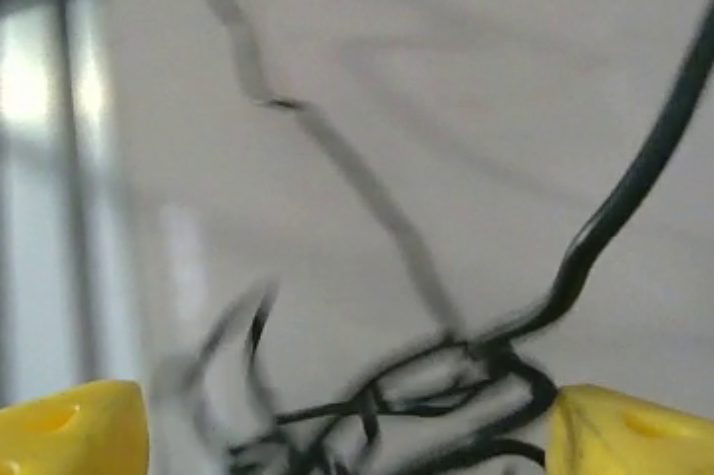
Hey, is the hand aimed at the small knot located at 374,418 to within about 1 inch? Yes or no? No.
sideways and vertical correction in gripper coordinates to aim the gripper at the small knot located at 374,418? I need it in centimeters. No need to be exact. 1 centimeter to the right; 8 centimeters down.
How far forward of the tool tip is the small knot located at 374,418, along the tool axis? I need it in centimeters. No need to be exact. About 8 centimeters.
